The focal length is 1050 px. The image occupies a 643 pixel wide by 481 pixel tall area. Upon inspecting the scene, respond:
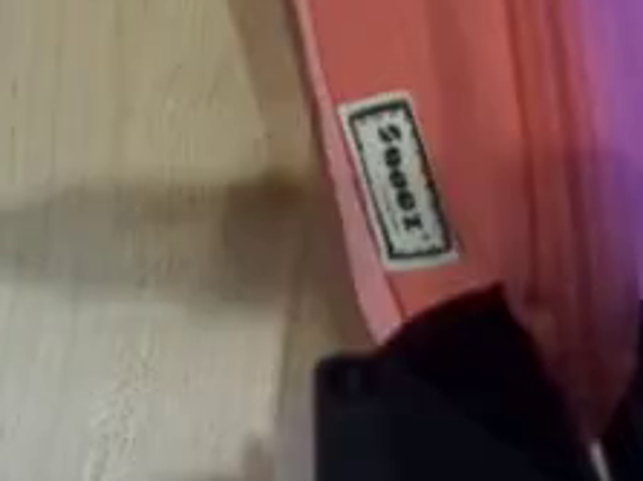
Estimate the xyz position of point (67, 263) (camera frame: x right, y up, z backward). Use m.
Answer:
(-0.063, -0.006, -0.260)

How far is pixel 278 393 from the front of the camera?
0.258 meters

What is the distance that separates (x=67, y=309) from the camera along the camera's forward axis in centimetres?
25.9

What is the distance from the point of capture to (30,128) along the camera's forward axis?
26.3 cm

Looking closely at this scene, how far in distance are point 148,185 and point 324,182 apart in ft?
0.145

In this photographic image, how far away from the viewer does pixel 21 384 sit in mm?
256

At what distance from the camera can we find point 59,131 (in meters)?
0.264

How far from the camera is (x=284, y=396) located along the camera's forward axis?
0.258 metres

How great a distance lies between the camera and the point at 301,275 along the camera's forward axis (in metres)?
0.262

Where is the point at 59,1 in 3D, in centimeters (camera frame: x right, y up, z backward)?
(-6.7, 6.1, -26.7)

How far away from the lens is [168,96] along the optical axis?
0.266 metres

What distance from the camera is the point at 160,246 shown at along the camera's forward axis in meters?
0.261

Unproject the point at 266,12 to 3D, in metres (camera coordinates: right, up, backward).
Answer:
(-0.014, 0.058, -0.269)
